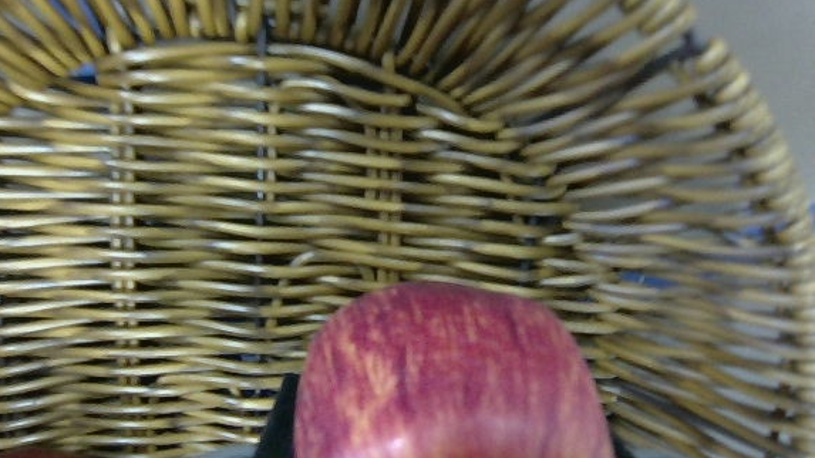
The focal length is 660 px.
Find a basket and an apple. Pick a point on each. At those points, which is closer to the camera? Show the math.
Basket: at (228, 97), depth ≈ 15.6 cm
Apple: at (450, 418), depth ≈ 10.4 cm
Depths: 10.4 < 15.6
Closer: apple
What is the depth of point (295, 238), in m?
0.165
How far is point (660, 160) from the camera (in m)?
0.146
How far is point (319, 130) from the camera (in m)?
0.160
